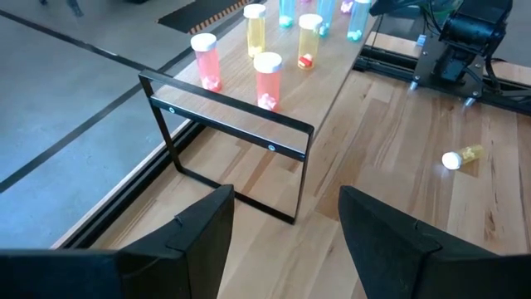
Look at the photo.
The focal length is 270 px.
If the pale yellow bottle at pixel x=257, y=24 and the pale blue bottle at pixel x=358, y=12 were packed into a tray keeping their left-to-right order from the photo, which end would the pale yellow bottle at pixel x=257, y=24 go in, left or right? left
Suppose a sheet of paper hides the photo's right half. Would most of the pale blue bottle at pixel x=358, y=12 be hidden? yes
